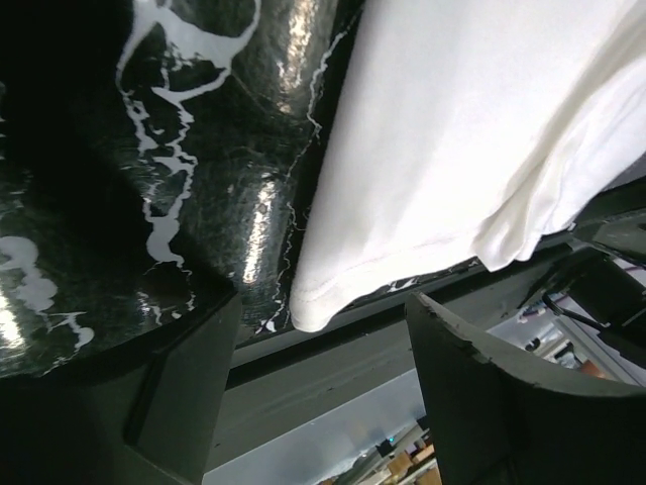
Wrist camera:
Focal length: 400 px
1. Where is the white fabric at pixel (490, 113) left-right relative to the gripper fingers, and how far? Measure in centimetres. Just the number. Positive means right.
6.1
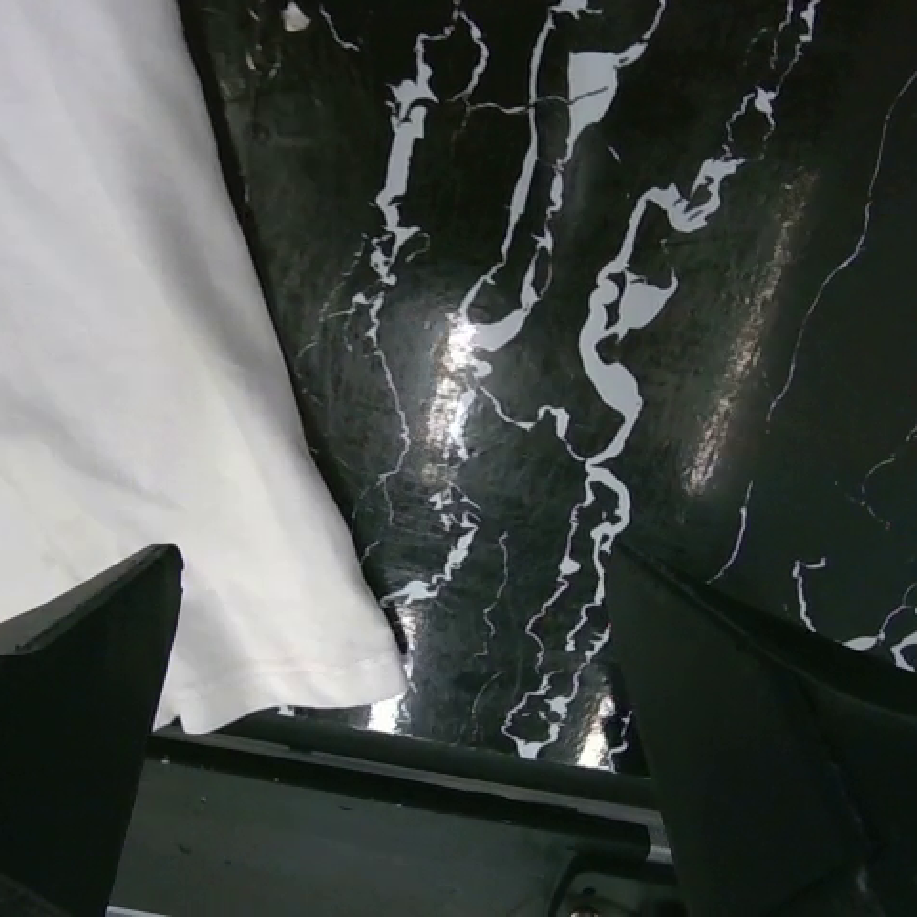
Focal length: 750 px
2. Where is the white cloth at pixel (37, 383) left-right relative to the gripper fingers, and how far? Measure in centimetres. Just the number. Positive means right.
-11.6
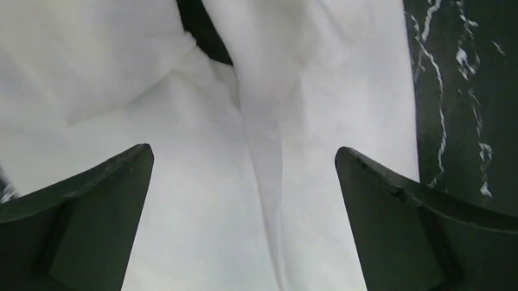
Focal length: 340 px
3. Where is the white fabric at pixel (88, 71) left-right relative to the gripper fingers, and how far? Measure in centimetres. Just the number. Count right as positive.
-8.1
